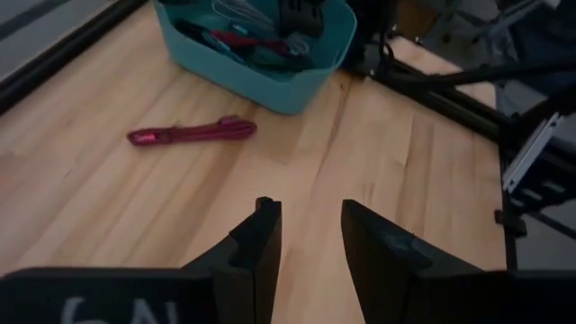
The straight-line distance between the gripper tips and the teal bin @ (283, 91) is 0.32 m.
